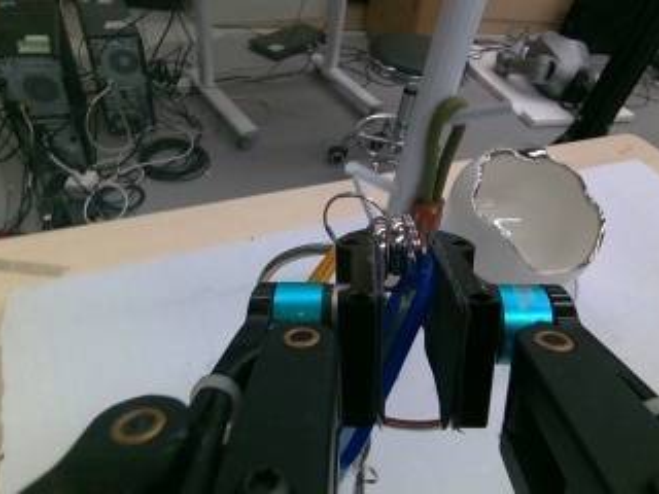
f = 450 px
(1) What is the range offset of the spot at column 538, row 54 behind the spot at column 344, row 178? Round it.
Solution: 2 feet
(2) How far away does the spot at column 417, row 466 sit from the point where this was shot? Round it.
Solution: 1 foot
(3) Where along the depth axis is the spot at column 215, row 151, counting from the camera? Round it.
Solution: 5 feet
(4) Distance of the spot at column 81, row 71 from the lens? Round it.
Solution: 5 feet
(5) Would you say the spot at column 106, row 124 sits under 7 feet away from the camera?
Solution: yes
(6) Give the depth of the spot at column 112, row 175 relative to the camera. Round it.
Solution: 5 feet
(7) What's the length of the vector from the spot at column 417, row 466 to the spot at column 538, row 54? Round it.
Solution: 8 feet
